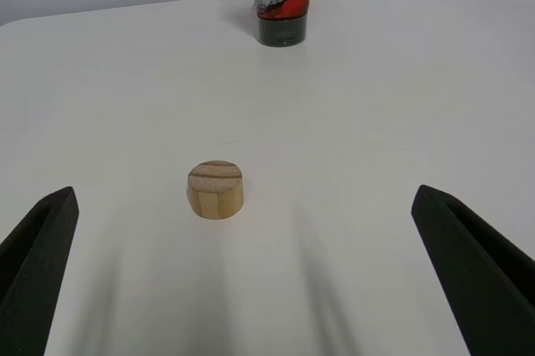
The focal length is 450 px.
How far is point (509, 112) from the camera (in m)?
0.317
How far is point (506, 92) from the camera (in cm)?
33.8
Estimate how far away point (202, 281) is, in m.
0.231
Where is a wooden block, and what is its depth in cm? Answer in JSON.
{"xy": [215, 177], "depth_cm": 25.8}
